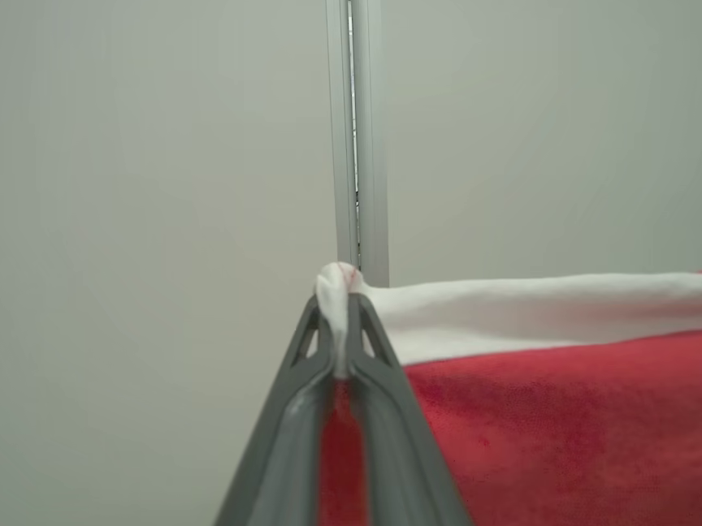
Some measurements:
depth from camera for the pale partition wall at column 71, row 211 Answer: 41.9 cm
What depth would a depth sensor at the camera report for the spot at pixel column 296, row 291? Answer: 51.5 cm
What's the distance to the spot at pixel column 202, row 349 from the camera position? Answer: 47.7 cm
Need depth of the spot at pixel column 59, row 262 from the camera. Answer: 41.7 cm
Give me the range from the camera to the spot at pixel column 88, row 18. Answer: 41.2 cm
